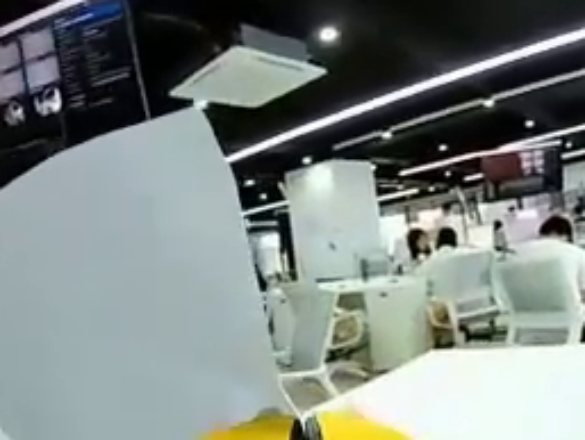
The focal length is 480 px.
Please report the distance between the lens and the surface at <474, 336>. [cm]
372.4 cm
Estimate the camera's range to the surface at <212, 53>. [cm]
322.0 cm
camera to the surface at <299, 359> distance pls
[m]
2.324 m
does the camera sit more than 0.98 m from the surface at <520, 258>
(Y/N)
Y
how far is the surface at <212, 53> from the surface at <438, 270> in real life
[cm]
244.8 cm
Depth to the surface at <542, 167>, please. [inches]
112.1 in
